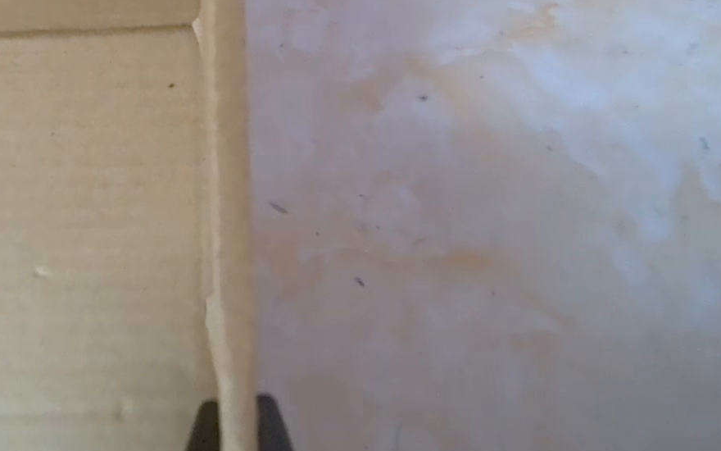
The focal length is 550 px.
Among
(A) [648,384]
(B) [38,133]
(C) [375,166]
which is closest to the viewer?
(B) [38,133]

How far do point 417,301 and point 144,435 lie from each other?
0.283ft

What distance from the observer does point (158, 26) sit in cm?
11.3

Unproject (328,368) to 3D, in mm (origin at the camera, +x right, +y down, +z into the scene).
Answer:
(-11, 38, 173)

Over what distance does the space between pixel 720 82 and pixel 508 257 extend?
0.233ft

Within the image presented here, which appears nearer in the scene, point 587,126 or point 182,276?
point 182,276

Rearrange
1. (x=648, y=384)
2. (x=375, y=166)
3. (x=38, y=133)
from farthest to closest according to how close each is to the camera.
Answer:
(x=375, y=166), (x=648, y=384), (x=38, y=133)

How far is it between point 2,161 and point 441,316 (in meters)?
0.123

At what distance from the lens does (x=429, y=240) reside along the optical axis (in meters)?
0.175

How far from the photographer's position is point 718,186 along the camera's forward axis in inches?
6.57

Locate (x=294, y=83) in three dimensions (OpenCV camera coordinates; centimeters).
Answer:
(-2.3, -4.7, 19.2)

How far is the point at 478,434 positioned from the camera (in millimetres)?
165

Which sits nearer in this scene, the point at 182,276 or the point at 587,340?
the point at 182,276

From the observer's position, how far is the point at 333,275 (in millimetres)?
178

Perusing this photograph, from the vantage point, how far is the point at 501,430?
16.4cm

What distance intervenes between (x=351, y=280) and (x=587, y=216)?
0.066 meters

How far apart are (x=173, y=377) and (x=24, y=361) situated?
3.1 cm

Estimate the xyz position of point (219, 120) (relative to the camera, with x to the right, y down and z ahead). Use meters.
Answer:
(-0.019, -0.013, 0.071)

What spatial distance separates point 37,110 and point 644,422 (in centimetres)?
15.8

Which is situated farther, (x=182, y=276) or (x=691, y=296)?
(x=691, y=296)

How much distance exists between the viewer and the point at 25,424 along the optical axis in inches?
4.25

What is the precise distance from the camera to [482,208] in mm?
175

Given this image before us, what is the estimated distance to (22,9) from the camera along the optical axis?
0.323 feet
